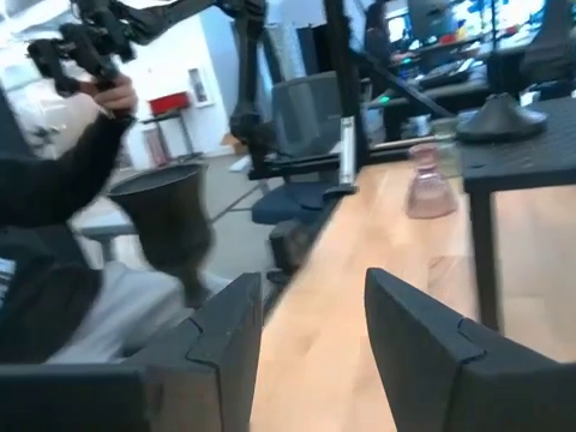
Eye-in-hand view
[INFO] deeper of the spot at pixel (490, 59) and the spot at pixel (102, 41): the spot at pixel (490, 59)
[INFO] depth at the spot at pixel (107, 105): 22.1 inches
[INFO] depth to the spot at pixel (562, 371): 1.7 inches
